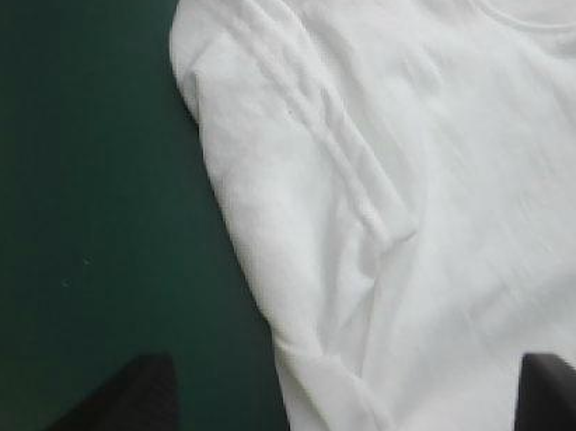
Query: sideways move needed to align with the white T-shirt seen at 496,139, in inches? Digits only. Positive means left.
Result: -3.0
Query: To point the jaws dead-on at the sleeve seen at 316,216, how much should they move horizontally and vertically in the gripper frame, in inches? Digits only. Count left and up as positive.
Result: +0.6, -1.8
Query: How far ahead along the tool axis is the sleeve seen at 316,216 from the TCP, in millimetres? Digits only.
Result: 213
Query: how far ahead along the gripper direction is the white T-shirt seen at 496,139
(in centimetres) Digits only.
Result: 24.2
